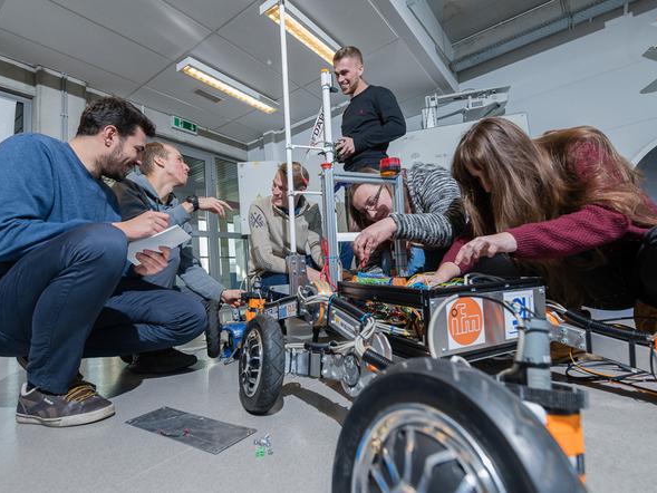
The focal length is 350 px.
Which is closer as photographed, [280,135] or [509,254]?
[509,254]

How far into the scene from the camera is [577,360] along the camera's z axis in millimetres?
1370

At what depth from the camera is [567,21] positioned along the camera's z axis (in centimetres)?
323

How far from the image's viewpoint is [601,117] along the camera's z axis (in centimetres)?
322

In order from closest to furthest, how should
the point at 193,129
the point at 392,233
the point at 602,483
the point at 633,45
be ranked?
1. the point at 602,483
2. the point at 392,233
3. the point at 633,45
4. the point at 193,129

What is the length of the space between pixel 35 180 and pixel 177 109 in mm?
3815

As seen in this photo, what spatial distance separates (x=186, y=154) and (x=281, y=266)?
327 centimetres

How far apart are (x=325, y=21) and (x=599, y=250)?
111 inches

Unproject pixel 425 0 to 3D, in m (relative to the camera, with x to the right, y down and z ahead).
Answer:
(0.90, -2.31, 3.33)

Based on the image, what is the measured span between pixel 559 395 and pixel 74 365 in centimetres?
115

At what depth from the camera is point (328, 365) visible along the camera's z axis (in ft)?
2.72

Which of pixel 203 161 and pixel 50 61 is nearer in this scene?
pixel 50 61

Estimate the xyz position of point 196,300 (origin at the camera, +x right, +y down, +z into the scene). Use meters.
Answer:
(-0.56, 0.23, 1.47)

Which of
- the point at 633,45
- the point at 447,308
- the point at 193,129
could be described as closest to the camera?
the point at 447,308

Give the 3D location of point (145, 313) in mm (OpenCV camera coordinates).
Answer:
(-690, 254, 1288)

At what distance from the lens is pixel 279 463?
2.29 feet

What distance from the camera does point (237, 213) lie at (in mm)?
5275

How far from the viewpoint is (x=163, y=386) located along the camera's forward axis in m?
1.29

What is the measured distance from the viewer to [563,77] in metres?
3.40

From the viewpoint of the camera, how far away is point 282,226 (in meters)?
2.56

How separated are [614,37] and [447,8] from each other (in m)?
1.45

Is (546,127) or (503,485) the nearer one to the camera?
(503,485)

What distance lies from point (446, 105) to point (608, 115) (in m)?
1.50
